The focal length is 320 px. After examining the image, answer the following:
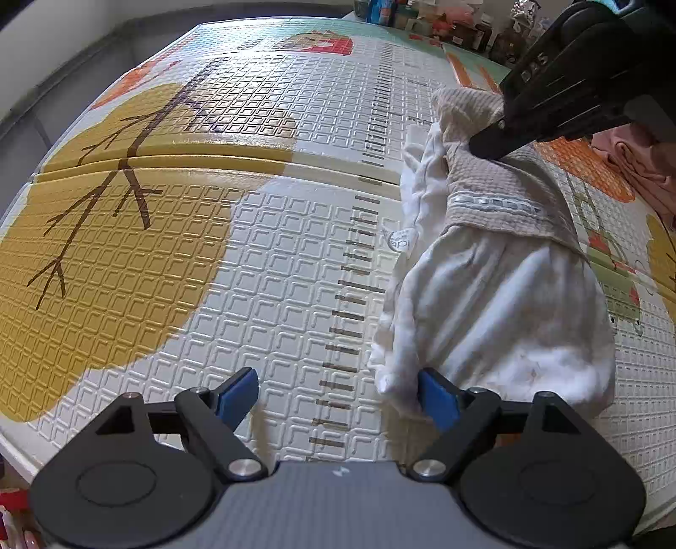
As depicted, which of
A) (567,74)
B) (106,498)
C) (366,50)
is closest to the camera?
(106,498)

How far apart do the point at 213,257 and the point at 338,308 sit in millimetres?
89

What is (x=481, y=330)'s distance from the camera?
5.59 inches

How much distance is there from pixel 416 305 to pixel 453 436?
0.279ft

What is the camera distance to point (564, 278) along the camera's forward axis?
5.67 inches

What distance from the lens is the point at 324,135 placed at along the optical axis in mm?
265

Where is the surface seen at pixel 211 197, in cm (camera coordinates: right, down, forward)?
(-9.8, -7.7, 21.9)

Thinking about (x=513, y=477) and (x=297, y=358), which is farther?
(x=297, y=358)

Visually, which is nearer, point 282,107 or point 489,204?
point 489,204

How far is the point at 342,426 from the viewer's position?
0.158 m

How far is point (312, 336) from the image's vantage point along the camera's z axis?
0.591 ft

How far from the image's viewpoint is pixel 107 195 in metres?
0.219

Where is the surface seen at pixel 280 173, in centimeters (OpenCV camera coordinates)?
(-4.7, -9.9, 23.6)

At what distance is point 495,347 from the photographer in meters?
0.142

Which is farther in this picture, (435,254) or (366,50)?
(366,50)

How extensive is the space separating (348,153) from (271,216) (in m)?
0.097

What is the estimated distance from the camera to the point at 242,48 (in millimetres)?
403

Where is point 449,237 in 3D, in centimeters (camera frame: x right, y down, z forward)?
(5.6, -3.1, 15.4)

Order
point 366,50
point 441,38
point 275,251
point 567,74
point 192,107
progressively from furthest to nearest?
point 441,38
point 366,50
point 192,107
point 275,251
point 567,74

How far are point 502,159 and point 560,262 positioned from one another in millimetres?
76

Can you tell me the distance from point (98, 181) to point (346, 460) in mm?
323

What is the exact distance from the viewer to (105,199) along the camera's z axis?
21.6cm

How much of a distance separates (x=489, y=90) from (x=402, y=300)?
50.0 centimetres
